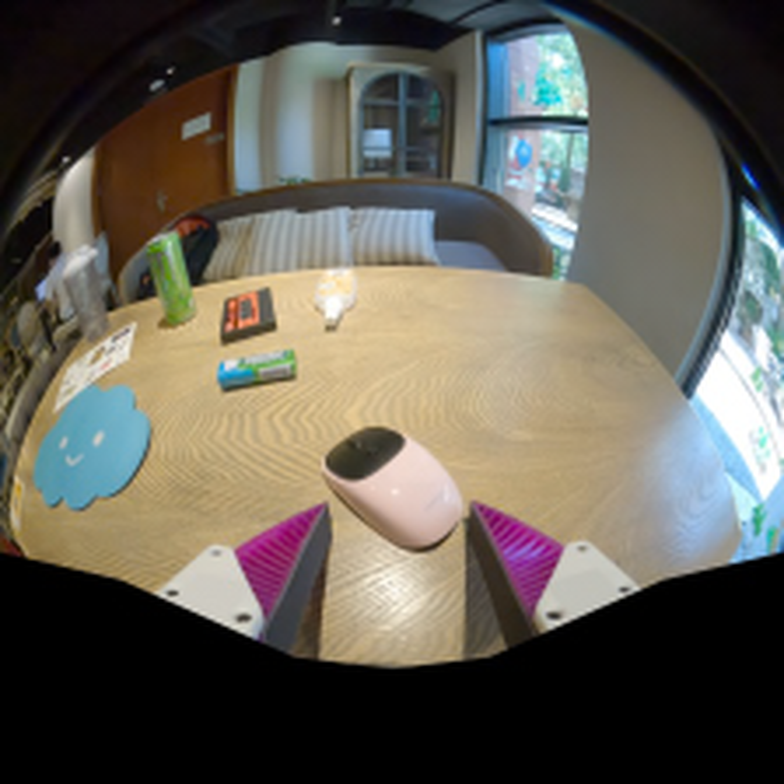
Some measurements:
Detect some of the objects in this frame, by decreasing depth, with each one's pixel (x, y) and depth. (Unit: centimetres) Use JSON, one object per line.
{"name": "grey sofa", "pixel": [474, 229], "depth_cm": 123.3}
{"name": "striped cushion", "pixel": [229, 260], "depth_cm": 107.8}
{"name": "striped cushion", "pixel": [379, 236], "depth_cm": 106.4}
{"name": "striped cushion", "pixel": [316, 239], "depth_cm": 105.0}
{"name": "black and red cassette", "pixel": [250, 313], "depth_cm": 37.9}
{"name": "green can", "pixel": [166, 257], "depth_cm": 31.8}
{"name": "pink computer mouse", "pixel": [383, 474], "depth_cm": 19.4}

